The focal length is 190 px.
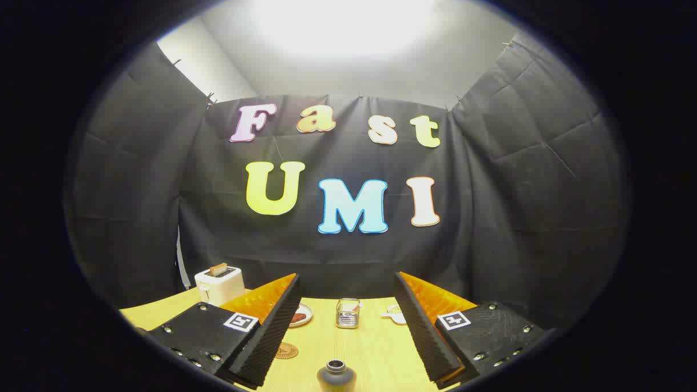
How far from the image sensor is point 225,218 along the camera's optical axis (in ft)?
2.768

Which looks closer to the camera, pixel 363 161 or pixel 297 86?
pixel 363 161

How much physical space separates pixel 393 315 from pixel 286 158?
36.91 inches

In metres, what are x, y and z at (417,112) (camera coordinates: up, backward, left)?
(0.597, -1.000, -0.426)

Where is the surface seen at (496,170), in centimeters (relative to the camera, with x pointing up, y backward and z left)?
(14.0, -63.5, -66.0)

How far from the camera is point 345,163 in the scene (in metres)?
0.911

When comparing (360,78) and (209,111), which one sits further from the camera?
(360,78)

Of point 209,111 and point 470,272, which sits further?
point 209,111

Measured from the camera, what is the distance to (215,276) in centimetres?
48.1

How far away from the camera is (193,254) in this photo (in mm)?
790

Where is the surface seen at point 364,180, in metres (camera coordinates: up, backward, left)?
(0.085, -0.891, -0.075)

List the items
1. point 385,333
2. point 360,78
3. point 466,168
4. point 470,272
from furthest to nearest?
point 360,78 > point 466,168 > point 470,272 > point 385,333

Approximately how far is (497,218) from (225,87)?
9.180 ft

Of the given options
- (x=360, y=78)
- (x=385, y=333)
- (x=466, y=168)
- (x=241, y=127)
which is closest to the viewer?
(x=385, y=333)

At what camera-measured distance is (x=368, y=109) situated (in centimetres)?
100.0

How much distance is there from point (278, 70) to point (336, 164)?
2.164 metres

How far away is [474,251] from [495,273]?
0.176 meters

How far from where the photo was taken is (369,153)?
3.038 feet

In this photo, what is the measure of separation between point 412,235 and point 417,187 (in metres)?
0.265

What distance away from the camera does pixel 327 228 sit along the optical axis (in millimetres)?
833

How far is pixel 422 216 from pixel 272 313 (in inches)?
34.02

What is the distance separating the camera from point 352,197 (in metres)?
0.871

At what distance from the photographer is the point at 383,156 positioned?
922mm
